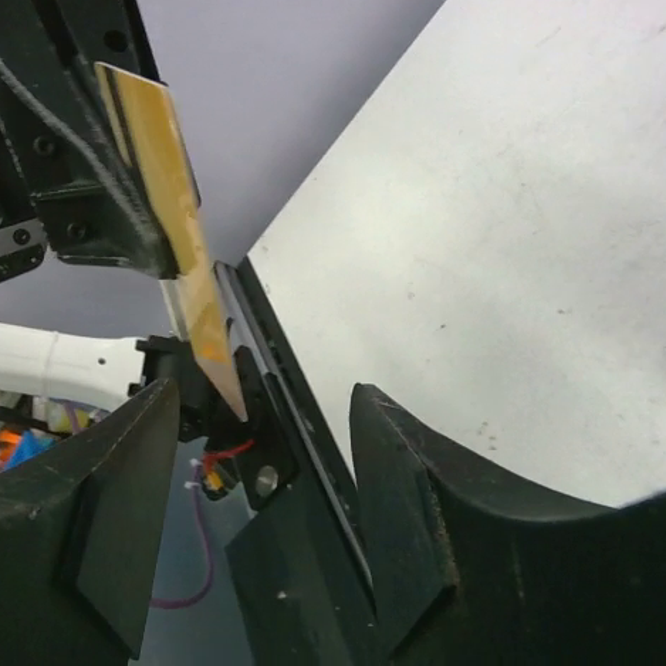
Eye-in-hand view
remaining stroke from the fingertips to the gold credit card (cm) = 5.2
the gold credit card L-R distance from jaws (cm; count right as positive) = -3.2
